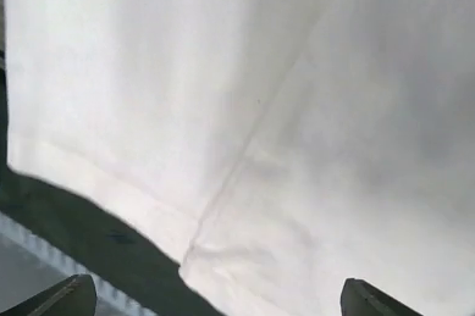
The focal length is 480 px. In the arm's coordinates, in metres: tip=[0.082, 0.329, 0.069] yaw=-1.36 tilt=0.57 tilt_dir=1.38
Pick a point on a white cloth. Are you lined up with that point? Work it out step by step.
White cloth: at (310, 112)
Where the gripper would land: (299, 186)
Error right in the picture ≈ 0.001 m
Error up in the picture ≈ 0.034 m
Picture right, in the arm's axes = (cos(yaw), sin(yaw)) = (cos(-1.36), sin(-1.36)) = (0.209, -0.978)
Picture up, in the arm's axes = (-sin(yaw), cos(yaw)) = (0.978, 0.209)
Move = error right · picture right + error up · picture up = 0.001 · (0.209, -0.978) + 0.034 · (0.978, 0.209) = (0.033, 0.006) m
Goal = tip + move = (0.082, 0.329) + (0.033, 0.006) = (0.115, 0.335) m
Distance to move = √(0.033² + 0.006²) = 0.034 m
Lined up (within 0.02 m)? 0.034 ≥ 0.02, so no
